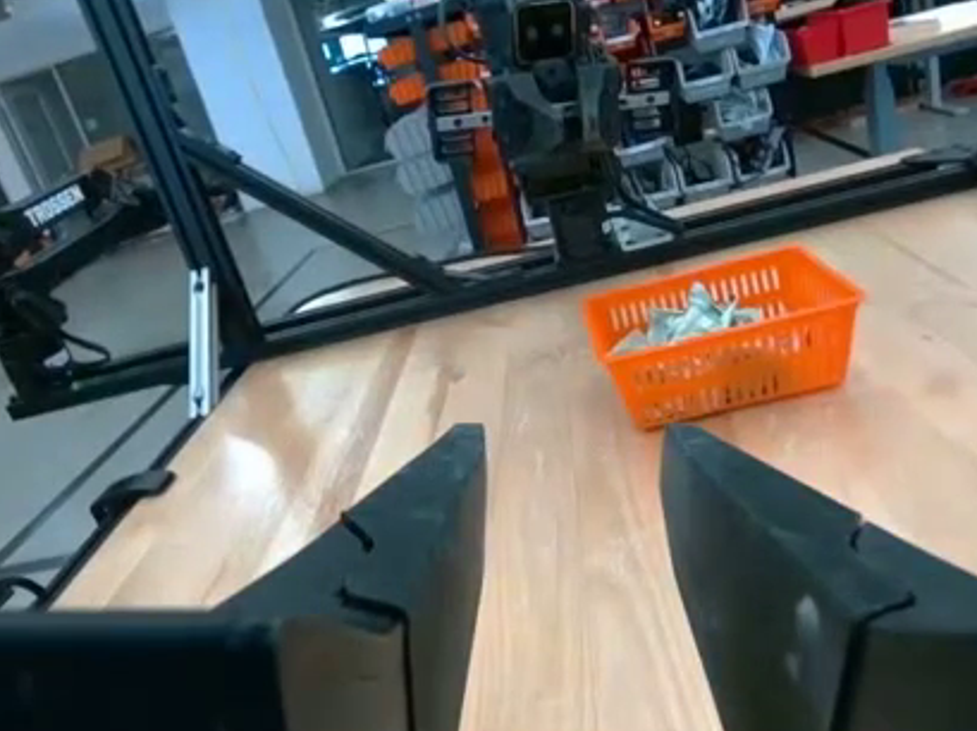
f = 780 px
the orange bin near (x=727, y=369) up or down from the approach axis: down
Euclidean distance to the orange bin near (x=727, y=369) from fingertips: 35.1 centimetres
